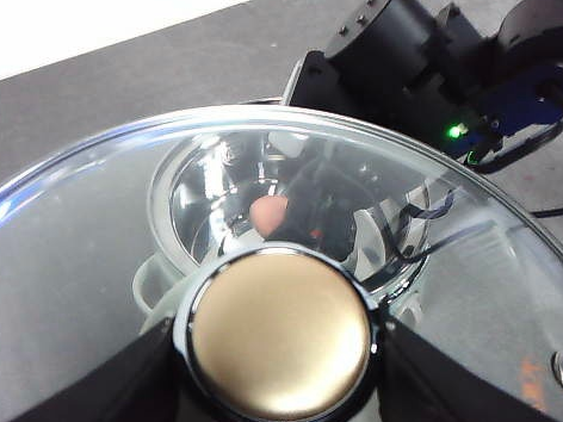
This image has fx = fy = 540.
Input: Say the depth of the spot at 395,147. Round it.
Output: About 0.20 metres.
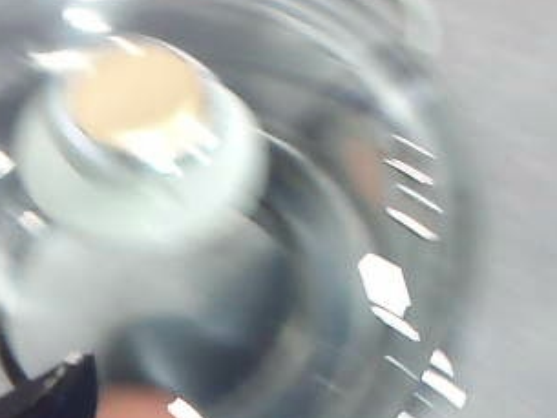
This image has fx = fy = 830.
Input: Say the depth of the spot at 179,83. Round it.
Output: About 0.26 metres.
